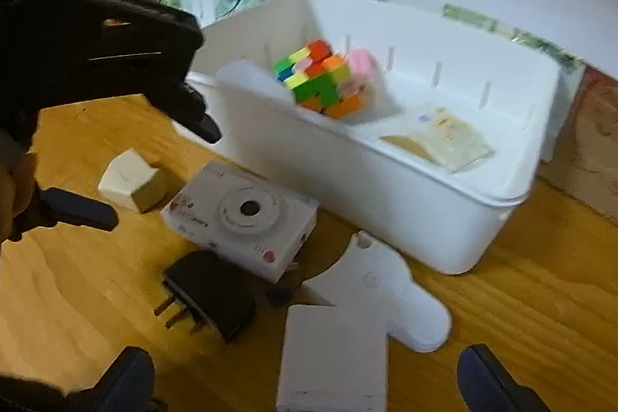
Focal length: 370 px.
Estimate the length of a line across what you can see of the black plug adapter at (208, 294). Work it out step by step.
Physical size: about 4.3 cm
Edges: (201, 325), (217, 256)
Size in the image = sqrt((217 - 201)^2 + (325 - 256)^2) = 71 px
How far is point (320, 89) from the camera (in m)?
0.288
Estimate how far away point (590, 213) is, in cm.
26.3
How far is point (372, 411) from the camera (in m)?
0.158
